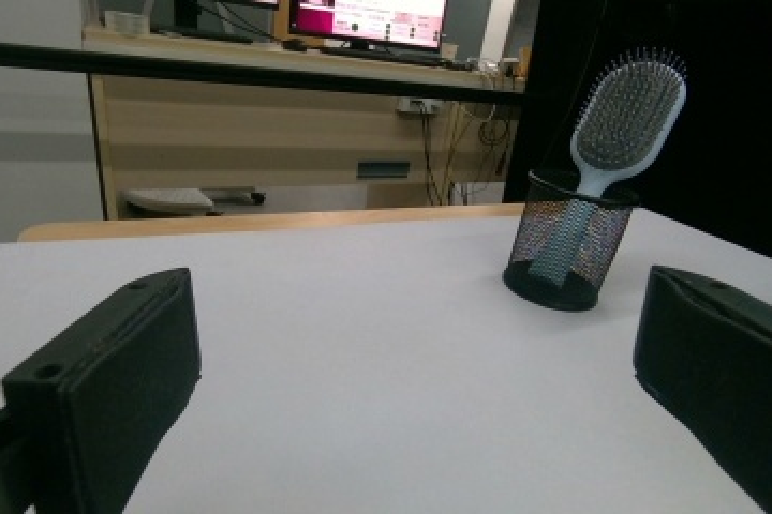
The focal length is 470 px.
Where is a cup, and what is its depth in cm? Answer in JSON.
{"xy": [571, 223], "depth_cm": 36.4}
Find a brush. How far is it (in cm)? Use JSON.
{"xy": [637, 97], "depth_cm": 38.3}
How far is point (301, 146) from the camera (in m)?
1.514
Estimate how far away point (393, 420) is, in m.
0.249
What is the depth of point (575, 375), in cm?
30.5
